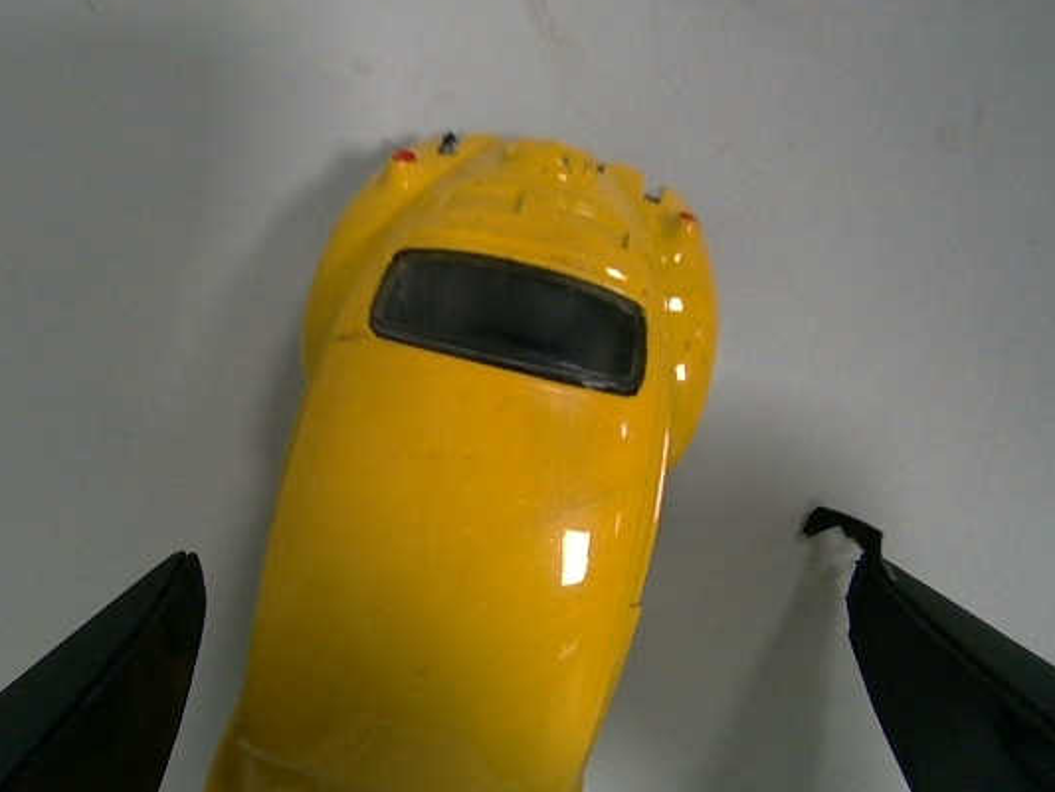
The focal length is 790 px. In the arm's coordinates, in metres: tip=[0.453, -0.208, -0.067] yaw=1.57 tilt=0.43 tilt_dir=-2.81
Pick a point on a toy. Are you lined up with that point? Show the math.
Toy: at (489, 519)
Where the gripper would land: (508, 557)
Offset right in the picture ~ -0.001 m
Offset up in the picture ~ 0.013 m
Picture right, in the arm's axes = (cos(yaw), sin(yaw)) = (cos(1.57), sin(1.57)) = (0.001, 1.000)
Picture up, in the arm's axes = (-sin(yaw), cos(yaw)) = (-1.000, 0.001)
Move = offset right * picture right + offset up * picture up = -0.001 * (0.001, 1.000) + 0.013 * (-1.000, 0.001) = (-0.013, -0.001) m
Target = tip + move = (0.453, -0.208) + (-0.013, -0.001) = (0.440, -0.209) m
Length of the move = sqrt((-0.013)**2 + (-0.001)**2) = 0.013 m
Lined up (within 0.02 m)? 0.013 < 0.02, so yes
